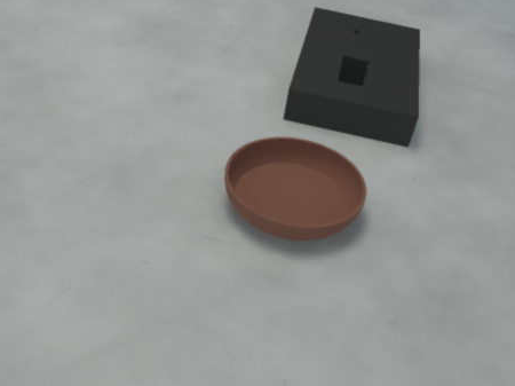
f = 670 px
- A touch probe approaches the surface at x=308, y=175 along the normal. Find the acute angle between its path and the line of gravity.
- About 0°
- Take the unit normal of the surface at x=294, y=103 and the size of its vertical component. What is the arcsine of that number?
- About 0°
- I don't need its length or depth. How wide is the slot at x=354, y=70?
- About 18mm
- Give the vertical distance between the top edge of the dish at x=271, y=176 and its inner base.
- About 14mm
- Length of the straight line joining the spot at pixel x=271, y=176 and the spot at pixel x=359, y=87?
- About 95mm
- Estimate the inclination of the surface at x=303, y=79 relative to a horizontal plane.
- About 0°
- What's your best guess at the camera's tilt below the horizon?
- About 39°
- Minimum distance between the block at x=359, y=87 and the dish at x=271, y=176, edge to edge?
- About 40mm
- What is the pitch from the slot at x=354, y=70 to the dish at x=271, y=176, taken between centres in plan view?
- About 121mm
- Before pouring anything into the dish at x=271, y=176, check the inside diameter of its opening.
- About 73mm
